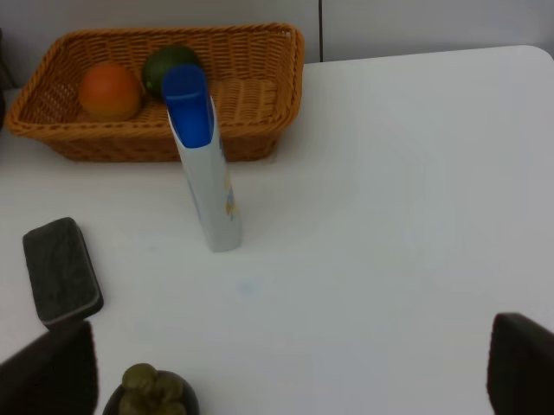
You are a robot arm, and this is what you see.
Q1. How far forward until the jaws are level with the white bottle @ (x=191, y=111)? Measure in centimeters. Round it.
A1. 26 centimeters.

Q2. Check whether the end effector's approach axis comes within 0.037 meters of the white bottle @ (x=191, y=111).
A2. No.

